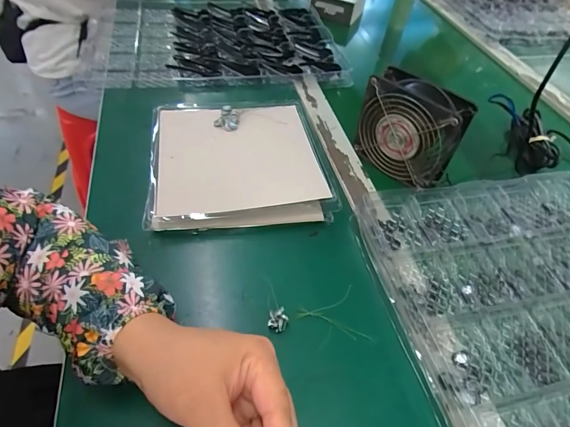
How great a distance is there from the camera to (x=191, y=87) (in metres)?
0.577

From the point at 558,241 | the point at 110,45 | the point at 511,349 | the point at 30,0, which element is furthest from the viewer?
the point at 30,0

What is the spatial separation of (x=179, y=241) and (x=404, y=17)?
1.168 meters

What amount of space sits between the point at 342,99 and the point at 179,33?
0.332 m

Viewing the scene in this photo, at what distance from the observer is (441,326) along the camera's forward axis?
327 mm

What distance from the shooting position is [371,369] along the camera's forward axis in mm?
310

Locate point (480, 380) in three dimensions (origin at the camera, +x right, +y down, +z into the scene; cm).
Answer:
(16.1, 13.8, 29.6)

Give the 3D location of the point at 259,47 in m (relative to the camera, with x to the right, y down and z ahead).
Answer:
(-0.047, -0.307, 0.662)

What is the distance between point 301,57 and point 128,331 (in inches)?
21.86

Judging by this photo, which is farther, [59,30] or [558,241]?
[59,30]

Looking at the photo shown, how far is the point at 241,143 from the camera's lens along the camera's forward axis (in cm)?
46.4

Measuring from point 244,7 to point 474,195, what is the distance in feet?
2.082

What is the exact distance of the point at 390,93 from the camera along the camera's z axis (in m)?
0.426

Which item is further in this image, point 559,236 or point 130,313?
point 559,236

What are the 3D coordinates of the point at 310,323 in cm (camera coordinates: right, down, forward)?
(2.4, 10.3, 33.2)

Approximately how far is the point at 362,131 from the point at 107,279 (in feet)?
1.211

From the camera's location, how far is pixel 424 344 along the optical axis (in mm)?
324

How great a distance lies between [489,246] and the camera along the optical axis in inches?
15.43

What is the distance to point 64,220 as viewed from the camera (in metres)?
0.298

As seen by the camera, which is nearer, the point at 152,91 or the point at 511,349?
the point at 511,349

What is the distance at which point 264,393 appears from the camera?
195 millimetres

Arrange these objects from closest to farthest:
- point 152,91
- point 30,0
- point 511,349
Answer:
point 511,349 → point 152,91 → point 30,0

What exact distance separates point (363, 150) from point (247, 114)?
0.172 metres
